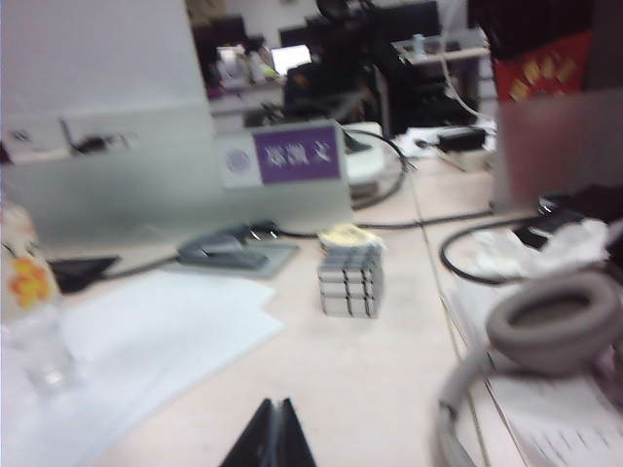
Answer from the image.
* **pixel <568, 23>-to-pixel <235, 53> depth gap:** 356.1 cm
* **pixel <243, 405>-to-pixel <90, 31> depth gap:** 39.5 cm
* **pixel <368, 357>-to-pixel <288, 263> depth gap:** 20.0 cm
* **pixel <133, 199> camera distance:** 71.4 cm
